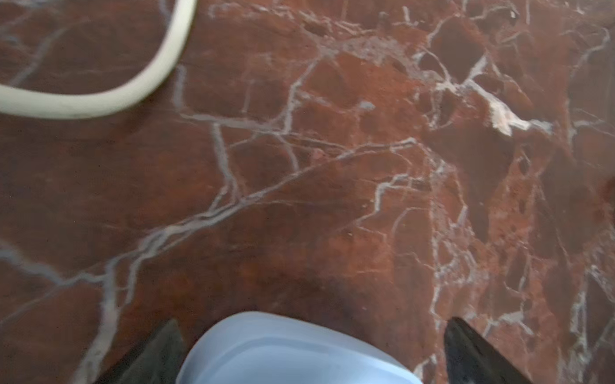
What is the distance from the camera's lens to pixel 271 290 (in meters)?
0.130

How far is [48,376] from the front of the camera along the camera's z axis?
0.102 metres

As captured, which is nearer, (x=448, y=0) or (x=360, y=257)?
(x=360, y=257)

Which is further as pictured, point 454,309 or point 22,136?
point 454,309

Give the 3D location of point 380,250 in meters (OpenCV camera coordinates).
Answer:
(0.037, 0.027, 0.151)

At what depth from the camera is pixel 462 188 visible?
0.576 ft

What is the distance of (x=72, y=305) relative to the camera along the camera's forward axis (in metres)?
0.105

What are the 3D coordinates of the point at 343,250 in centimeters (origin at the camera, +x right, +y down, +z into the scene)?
(1.7, 2.5, 14.4)

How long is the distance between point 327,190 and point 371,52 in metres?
0.077

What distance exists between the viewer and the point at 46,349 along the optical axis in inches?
4.02

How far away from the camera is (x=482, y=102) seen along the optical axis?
0.189 metres

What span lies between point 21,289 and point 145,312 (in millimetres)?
37

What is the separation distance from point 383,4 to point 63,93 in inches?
6.30

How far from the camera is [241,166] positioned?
0.129 m

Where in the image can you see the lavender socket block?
[303,375]

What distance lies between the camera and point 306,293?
0.135 m

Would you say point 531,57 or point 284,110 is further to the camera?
point 531,57

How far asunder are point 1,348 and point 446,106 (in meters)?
0.216
